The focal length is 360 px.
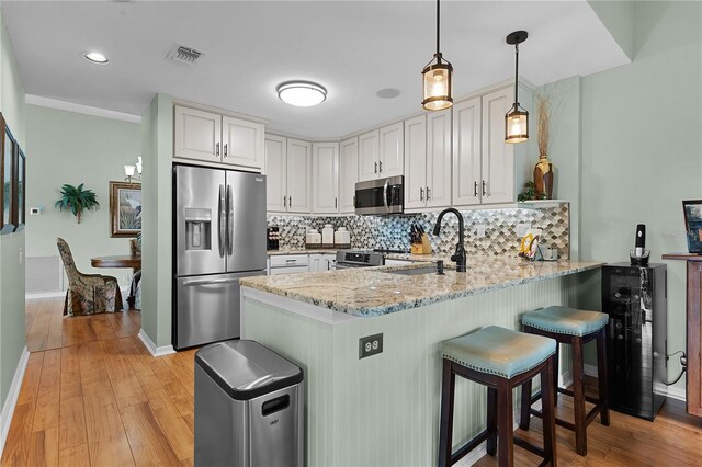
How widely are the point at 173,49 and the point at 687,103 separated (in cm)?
371

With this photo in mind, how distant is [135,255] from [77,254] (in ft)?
6.21

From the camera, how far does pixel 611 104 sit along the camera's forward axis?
2918mm

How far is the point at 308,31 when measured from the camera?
93.0 inches

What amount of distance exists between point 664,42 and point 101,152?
25.5 feet

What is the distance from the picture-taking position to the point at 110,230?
6512mm

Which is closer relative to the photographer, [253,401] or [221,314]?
[253,401]

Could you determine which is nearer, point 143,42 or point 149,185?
point 143,42

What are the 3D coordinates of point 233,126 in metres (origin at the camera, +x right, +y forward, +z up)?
(-1.31, 3.98, 1.19)

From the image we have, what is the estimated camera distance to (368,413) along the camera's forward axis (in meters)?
1.43

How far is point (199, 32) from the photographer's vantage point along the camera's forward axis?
7.82 feet

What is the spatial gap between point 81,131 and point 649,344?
321 inches

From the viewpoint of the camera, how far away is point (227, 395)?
1275 mm

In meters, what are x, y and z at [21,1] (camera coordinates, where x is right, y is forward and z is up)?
(-1.92, 2.09, 1.35)

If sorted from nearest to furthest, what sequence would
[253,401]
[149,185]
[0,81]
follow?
[253,401] < [0,81] < [149,185]

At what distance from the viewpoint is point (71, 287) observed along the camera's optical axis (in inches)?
195

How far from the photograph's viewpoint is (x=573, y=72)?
3000 millimetres

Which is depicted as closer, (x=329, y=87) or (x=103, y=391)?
(x=103, y=391)

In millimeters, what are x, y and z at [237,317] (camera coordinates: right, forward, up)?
(-1234, 3891, -912)

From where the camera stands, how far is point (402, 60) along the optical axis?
109 inches

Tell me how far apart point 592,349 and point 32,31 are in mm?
4810

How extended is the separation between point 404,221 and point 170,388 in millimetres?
3100

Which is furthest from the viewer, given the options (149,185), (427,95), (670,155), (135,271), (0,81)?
(135,271)
